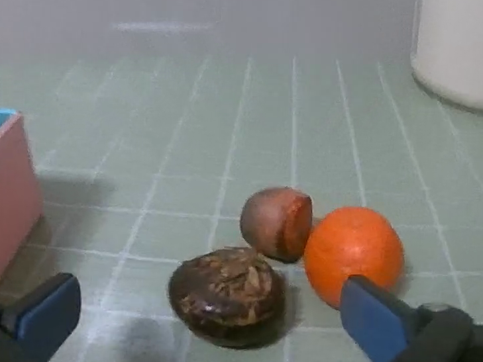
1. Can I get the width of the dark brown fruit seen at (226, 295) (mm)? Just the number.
41
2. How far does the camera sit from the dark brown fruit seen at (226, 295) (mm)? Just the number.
163
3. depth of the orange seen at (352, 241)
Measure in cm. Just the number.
17.1
